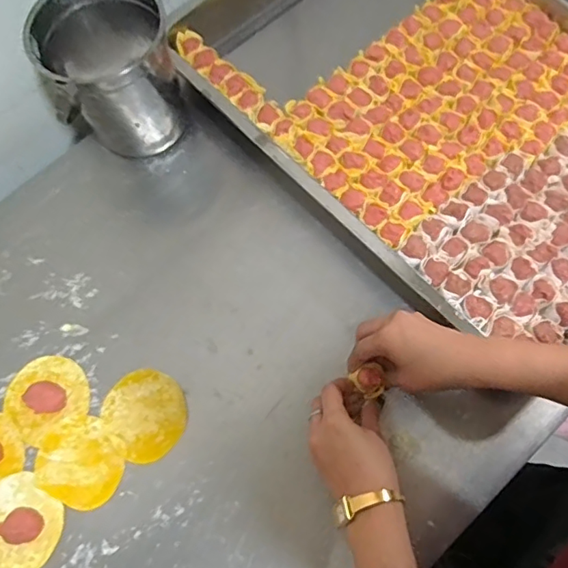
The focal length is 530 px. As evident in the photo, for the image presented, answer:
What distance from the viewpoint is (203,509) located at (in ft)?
1.592

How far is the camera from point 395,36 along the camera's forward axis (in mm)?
645

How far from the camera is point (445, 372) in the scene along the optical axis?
1.371ft

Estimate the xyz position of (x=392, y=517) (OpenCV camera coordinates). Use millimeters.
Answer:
(84, 181, 388)

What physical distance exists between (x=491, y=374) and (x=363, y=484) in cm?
13.4

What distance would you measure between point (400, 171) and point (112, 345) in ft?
1.159

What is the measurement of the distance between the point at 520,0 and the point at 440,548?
2.047 ft

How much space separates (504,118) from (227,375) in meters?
0.409

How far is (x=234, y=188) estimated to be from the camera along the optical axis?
647 millimetres

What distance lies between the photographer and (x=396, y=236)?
54.7 centimetres

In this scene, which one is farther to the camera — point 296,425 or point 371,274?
point 371,274

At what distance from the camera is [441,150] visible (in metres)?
0.582

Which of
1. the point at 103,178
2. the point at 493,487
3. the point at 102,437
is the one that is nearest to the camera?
the point at 493,487

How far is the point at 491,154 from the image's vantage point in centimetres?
57.6

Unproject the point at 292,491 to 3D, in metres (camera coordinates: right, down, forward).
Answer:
(0.009, 0.196, 0.485)

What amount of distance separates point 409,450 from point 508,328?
0.500 feet

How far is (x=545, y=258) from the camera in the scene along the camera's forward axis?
0.520m

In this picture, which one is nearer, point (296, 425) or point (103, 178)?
point (296, 425)

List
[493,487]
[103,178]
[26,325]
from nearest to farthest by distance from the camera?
[493,487] → [26,325] → [103,178]

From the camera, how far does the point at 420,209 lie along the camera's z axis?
55.7 centimetres

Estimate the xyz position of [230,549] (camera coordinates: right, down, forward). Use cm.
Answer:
(-4.9, 24.3, 46.8)

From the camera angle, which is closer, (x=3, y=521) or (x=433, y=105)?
(x=3, y=521)

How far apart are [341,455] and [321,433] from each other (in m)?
0.025
